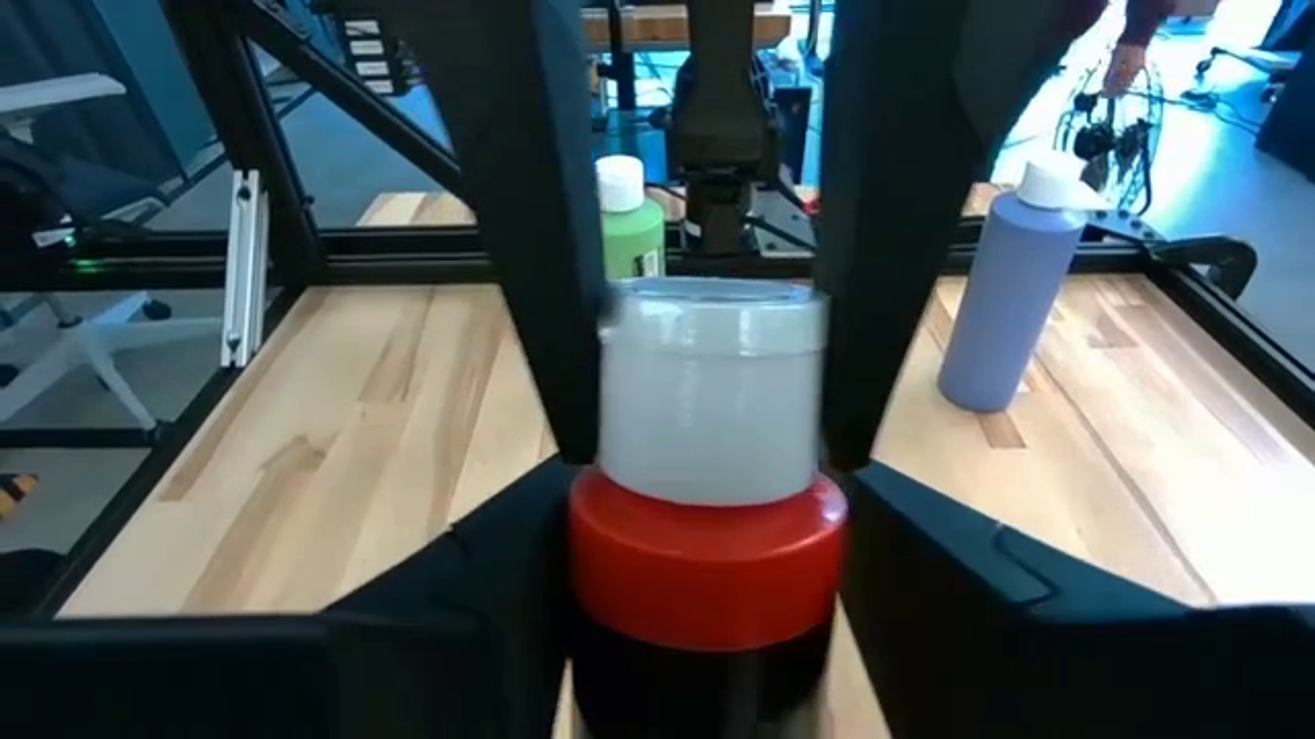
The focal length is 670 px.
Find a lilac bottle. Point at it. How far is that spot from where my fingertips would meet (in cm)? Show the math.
Where the fingertips would meet: pixel (719, 476), depth ≈ 10.9 cm
Lilac bottle: pixel (1020, 288), depth ≈ 38.4 cm
Ahead = object depth - fingertip depth = 38.4 - 10.9 = 27.5 cm
Right of the fingertips ≈ 20.1 cm
Down from the fingertips ≈ -6.2 cm
Distance = sqrt(ahead^2 + right^2 + down^2) = sqrt(27.5^2 + 20.1^2 + (-6.2)^2) = 34.6 cm
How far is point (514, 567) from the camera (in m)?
0.068
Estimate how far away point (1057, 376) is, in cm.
46.6
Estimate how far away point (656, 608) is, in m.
0.069
